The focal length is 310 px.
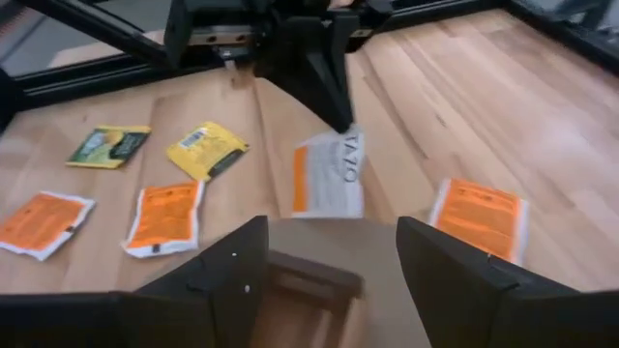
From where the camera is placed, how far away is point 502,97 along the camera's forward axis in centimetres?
34.3

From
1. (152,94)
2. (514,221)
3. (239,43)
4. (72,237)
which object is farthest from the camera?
(152,94)

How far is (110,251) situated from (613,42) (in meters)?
0.578

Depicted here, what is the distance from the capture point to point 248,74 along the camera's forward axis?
0.431 m

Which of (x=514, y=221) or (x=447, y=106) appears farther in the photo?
(x=447, y=106)

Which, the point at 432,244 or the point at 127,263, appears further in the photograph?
the point at 127,263

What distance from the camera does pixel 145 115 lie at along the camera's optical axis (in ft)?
1.297

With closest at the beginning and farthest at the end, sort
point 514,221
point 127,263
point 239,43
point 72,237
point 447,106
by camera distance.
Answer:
point 239,43, point 514,221, point 127,263, point 72,237, point 447,106

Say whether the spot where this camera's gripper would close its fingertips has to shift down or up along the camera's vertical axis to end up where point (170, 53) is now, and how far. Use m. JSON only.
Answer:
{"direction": "up", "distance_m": 0.093}

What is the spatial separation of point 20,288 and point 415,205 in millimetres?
331

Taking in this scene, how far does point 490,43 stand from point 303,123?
28.5 cm

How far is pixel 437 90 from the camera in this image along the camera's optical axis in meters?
0.363

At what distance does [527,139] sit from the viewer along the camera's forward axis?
0.299 metres

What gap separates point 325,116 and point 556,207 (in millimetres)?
199

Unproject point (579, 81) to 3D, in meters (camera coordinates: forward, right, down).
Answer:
(0.346, 0.304, -0.105)

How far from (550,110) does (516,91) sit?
0.137 ft

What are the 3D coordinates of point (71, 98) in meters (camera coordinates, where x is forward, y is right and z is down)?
(0.438, -0.332, -0.109)

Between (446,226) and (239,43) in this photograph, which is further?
(446,226)

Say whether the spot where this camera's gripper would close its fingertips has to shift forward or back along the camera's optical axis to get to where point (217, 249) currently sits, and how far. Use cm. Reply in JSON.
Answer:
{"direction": "back", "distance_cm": 3.3}

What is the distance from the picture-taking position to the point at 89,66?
0.460 m

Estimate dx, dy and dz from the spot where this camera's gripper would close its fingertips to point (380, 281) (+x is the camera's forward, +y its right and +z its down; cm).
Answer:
(11.5, 4.2, 5.7)

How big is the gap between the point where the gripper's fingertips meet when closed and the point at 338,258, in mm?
139

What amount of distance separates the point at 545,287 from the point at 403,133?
0.275 metres

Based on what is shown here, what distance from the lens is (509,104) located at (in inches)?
13.17

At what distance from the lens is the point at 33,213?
302 millimetres

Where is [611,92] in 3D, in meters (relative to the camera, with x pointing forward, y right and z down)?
(0.329, 0.322, -0.088)

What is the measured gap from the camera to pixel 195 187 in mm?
297
